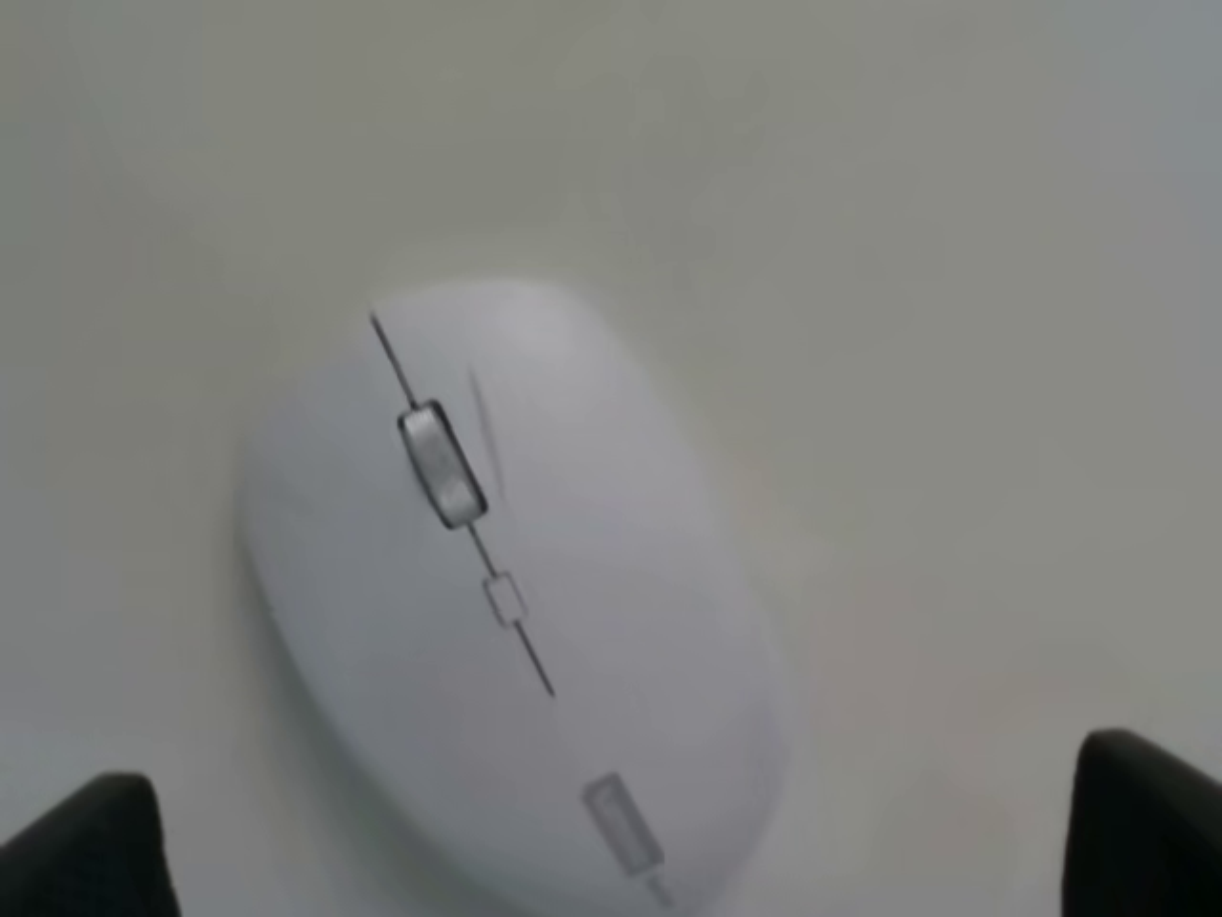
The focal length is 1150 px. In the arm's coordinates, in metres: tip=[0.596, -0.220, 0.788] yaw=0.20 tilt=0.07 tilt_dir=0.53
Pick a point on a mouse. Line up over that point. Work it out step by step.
Mouse: at (516, 614)
Spot straight below the gripper: (623, 609)
Gap right in the picture ≈ -0.013 m
Gap up in the picture ≈ 0.001 m
Picture right, in the arm's axes = (cos(yaw), sin(yaw)) = (cos(0.20), sin(0.20)) = (0.980, 0.199)
Picture up, in the arm's axes = (-sin(yaw), cos(yaw)) = (-0.199, 0.980)
Move = gap right × picture right + gap up × picture up = -0.013 × (0.980, 0.199) + 0.001 × (-0.199, 0.980) = (-0.013, -0.002) m
New position = tip + move = (0.596, -0.220) + (-0.013, -0.002) = (0.583, -0.222) m
Distance to move = √((-0.013)² + (-0.002)²) = 0.013 m
Already lined up (within 0.02 m)? 0.013 < 0.02, so yes
